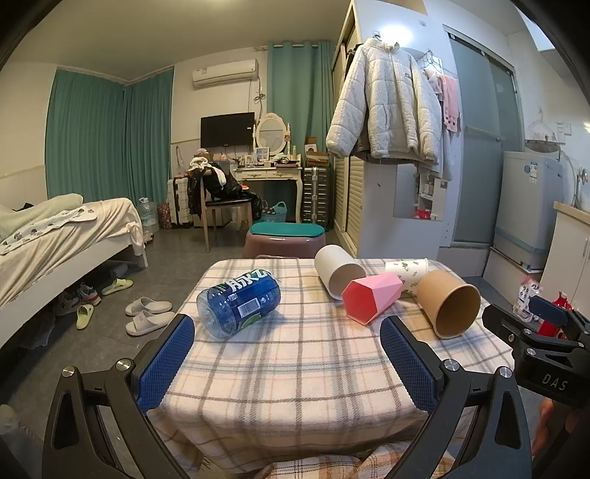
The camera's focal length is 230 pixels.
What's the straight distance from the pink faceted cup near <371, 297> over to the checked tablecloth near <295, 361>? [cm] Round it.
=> 13 centimetres
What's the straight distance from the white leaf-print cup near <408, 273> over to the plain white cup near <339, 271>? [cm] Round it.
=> 13 centimetres
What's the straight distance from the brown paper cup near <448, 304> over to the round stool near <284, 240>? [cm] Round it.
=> 63 centimetres
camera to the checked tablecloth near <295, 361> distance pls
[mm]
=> 252 millimetres
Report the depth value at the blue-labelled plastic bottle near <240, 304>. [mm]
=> 282 millimetres
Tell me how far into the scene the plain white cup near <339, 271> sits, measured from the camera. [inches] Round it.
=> 14 inches
